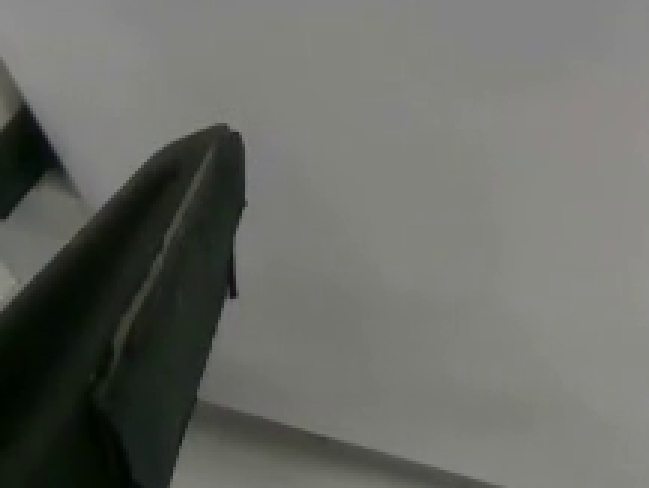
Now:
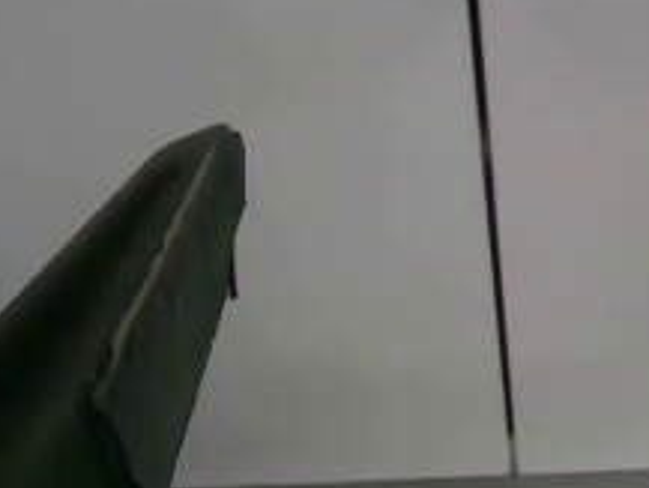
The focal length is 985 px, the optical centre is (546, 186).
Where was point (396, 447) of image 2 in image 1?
out of view
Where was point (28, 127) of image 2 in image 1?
[429, 139]
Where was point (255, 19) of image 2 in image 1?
out of view
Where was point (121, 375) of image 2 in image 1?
on the gripper
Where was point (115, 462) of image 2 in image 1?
on the gripper
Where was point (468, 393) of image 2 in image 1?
out of view
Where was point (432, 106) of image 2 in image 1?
out of view
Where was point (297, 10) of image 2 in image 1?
out of view
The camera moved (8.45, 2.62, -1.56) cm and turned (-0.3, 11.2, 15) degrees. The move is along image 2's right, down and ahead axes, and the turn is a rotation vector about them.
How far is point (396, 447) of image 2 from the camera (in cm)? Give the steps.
Same point in image 1: out of view, so can't triangulate
Depth by eye ≈ 61.1 cm
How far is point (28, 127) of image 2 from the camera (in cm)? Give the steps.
Same point in image 1: (429, 139)
Lens distortion: small
With the camera's turn undone = (429, 139) rotated by (0.3, -11.2, -15) degrees = (219, 191)
Parallax in x = 219 − 28 = 191 px
Pixels from centre = 219 − 546 = -327 px
Depth = (focal length × move right − pixels from centre × move ahead) / parallax = (985 × 8.45 − (-327) × (-1.56)) / 191 = (8323.25 − 510.12) / 191 = 7813.13 / 191 = 40.9 cm
